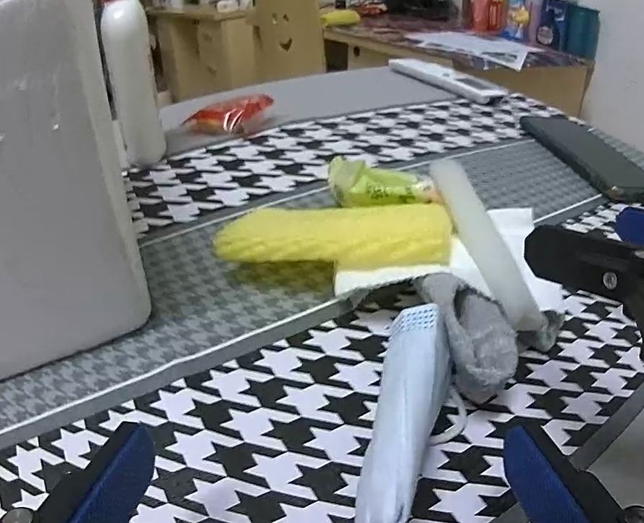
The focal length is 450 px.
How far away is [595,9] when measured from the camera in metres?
0.862

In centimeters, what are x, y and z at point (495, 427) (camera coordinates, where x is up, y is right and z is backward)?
(-6.5, 6.9, -15.8)

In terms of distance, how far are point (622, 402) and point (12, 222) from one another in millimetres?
269

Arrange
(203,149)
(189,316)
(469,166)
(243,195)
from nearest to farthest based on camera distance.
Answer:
(189,316) → (243,195) → (469,166) → (203,149)

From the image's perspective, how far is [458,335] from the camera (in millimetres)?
151

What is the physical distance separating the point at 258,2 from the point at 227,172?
3.666ft

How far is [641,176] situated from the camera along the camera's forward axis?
1.059 ft

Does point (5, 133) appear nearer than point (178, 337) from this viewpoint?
Yes

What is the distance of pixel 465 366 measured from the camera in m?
0.148

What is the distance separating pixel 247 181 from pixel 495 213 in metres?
0.176

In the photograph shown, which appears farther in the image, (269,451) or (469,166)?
(469,166)

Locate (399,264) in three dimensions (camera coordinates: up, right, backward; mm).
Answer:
(-1, 34, -194)

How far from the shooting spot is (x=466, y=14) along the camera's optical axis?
1083mm

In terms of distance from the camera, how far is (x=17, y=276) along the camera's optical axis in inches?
6.10

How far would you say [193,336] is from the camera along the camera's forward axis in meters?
0.202

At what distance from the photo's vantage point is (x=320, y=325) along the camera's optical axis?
0.207 meters

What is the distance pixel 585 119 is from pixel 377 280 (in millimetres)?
1193

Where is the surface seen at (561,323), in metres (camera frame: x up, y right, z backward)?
(-0.029, 0.119, -0.198)

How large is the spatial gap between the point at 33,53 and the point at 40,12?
0.048 feet

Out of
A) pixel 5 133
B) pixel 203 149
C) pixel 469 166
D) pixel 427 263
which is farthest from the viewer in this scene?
pixel 203 149

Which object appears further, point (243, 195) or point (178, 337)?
point (243, 195)

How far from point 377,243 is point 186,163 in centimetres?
22.3

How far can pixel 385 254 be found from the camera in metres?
0.196
